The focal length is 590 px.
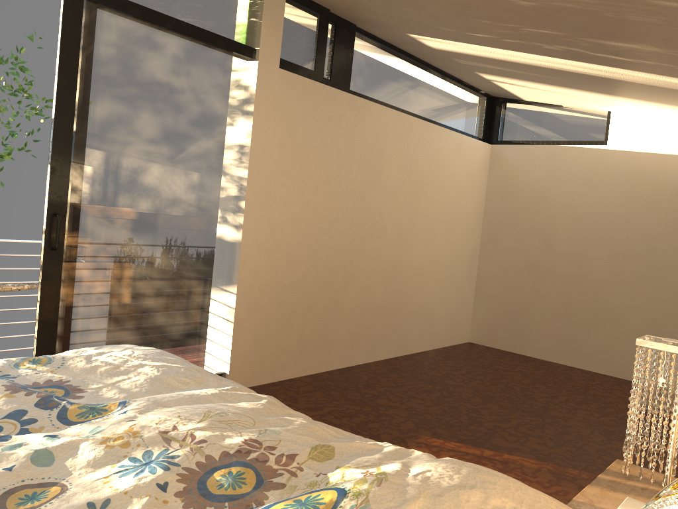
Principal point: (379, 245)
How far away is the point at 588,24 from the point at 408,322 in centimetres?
282

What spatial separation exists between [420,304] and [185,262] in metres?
2.38

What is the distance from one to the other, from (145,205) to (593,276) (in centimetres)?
378

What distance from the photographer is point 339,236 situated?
417cm

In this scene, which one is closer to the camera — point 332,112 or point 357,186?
point 332,112

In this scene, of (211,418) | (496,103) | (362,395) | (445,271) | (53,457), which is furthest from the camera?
(496,103)

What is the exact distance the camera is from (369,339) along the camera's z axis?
458 cm

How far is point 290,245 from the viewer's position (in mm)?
3804

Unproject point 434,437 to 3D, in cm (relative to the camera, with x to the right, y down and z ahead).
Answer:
(29, 102, 313)

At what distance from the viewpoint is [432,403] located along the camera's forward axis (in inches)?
146

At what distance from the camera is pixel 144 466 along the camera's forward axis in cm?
112

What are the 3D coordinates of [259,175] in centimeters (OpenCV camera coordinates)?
(-73, -42, 353)

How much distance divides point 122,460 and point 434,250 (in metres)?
4.16

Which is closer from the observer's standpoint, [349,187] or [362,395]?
[362,395]

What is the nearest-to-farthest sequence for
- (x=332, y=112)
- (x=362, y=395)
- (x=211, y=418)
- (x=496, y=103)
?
(x=211, y=418) → (x=362, y=395) → (x=332, y=112) → (x=496, y=103)

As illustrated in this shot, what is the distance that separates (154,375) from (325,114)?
255cm

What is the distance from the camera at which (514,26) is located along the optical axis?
3.26 m

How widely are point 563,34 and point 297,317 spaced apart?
7.78 feet

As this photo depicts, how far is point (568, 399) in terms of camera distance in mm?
4137

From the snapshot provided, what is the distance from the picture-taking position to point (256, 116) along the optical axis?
11.4 ft

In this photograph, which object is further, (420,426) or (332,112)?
(332,112)

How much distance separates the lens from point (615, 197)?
5052 millimetres

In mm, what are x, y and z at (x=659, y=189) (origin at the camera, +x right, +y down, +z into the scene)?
(2309, -467, 4840)
